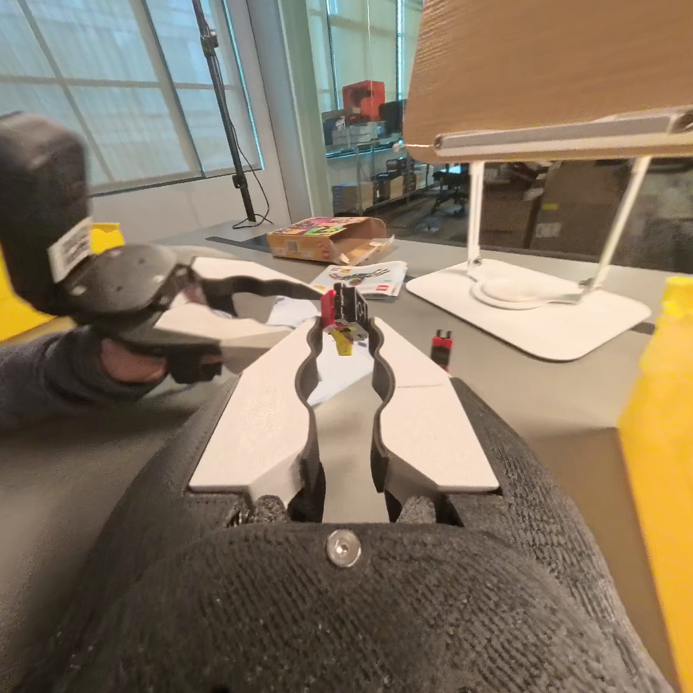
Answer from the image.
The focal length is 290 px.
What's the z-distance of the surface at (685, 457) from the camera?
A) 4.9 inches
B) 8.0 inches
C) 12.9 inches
A) 4.9 inches
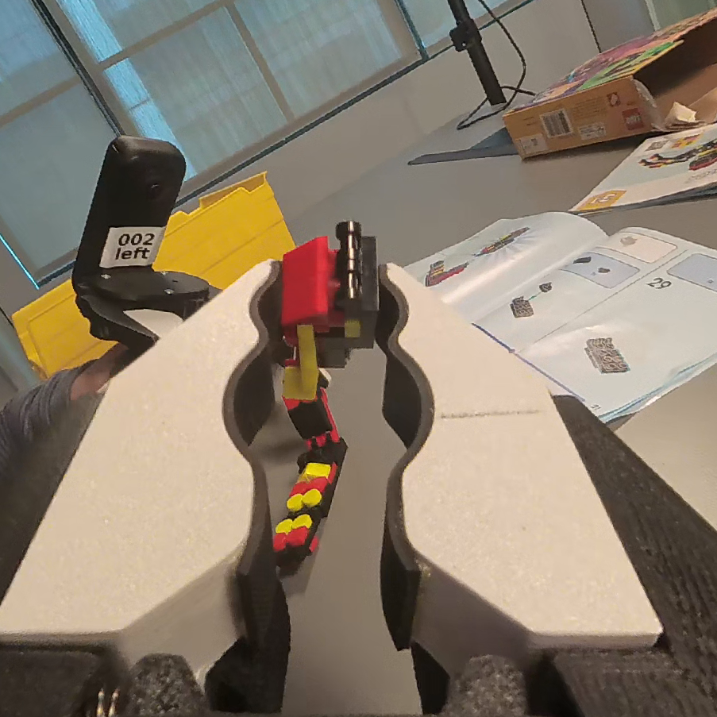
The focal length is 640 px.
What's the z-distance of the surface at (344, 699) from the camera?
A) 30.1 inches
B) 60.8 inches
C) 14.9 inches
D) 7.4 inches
D) 7.4 inches
